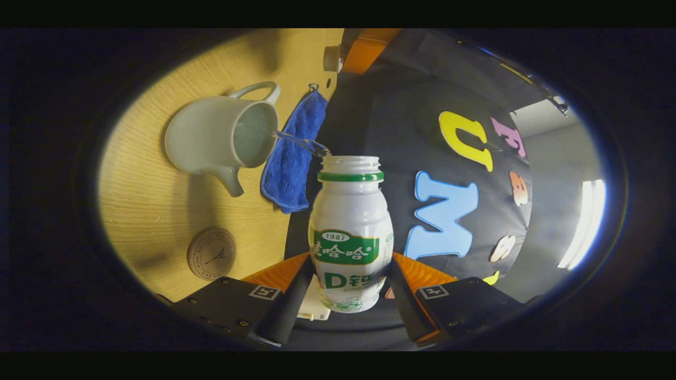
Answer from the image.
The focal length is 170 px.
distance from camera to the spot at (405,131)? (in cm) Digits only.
55.0

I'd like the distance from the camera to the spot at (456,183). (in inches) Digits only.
19.6

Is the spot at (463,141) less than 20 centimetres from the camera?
no

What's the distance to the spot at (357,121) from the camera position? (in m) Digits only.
0.574

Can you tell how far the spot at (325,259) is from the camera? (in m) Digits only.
0.110

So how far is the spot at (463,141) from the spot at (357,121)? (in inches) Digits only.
18.1

